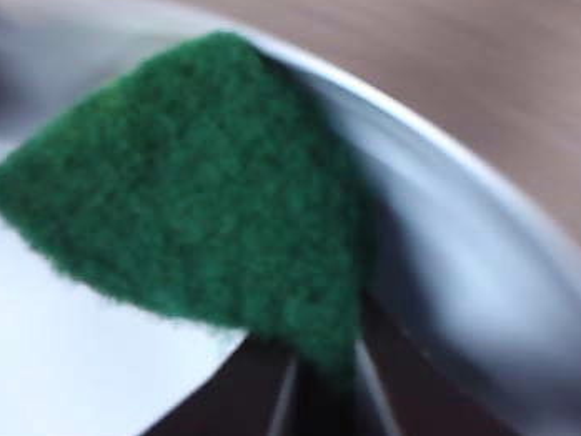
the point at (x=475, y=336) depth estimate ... 163 millimeters
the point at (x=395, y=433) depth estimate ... 85 millimeters
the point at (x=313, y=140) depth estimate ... 124 millimeters
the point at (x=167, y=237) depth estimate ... 117 millimeters
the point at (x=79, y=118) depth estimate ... 123 millimeters
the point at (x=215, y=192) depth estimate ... 118 millimeters
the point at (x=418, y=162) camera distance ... 137 millimeters
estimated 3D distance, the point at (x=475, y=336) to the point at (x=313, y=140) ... 66 millimeters
